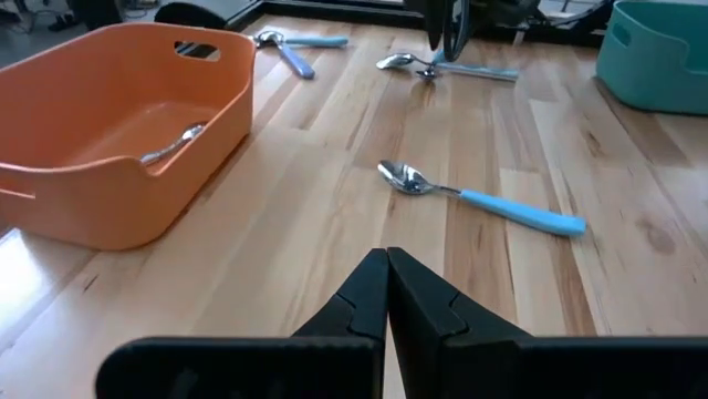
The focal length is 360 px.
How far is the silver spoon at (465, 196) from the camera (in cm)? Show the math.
True size ~ 15.3 cm
Edges: (378, 170), (582, 232)
Apparent size = sqrt((582 - 378)**2 + (232 - 170)**2) = 213 px
Distance = focal length * true size / apparent size = 360 * 15.3 / 213 = 25.9 cm
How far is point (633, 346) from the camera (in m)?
0.04
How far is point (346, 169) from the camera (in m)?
0.31
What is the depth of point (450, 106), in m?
0.39
